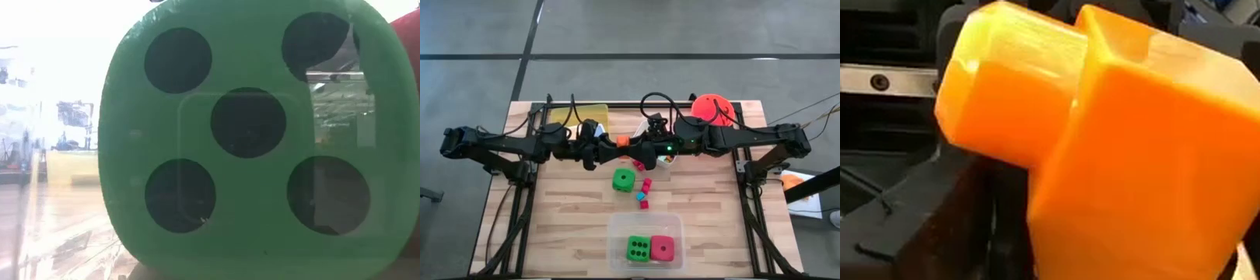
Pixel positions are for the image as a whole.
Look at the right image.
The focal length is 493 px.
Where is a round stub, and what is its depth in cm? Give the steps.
Pixel: (1000, 85)
Edge pixels: (986, 155), (1034, 11)
Span in pixels = sqrt((1034 - 986)**2 + (155 - 11)**2) = 152 px
Real span ~ 2.6 cm
Distance from the camera = focal length * real span / span in pixels = 493 * 2.6 / 152 = 8.4 cm
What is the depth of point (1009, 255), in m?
0.098
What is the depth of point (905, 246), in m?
0.062
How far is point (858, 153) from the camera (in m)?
0.166
